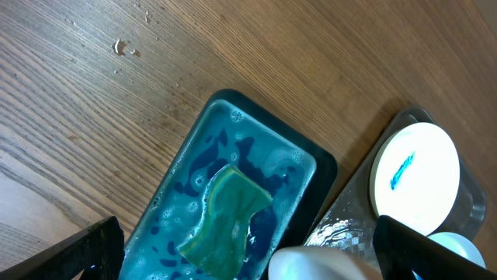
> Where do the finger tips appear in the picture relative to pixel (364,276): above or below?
Above
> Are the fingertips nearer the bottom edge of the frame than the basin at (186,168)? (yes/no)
Yes
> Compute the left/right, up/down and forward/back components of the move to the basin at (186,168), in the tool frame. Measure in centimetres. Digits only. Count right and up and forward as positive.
[-7.2, -8.5, 17.7]
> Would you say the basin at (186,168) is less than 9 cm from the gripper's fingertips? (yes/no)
No
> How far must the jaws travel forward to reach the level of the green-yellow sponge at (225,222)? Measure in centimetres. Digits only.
14.4
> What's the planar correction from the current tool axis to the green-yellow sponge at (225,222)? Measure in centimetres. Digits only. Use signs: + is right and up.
[-2.6, -13.5]
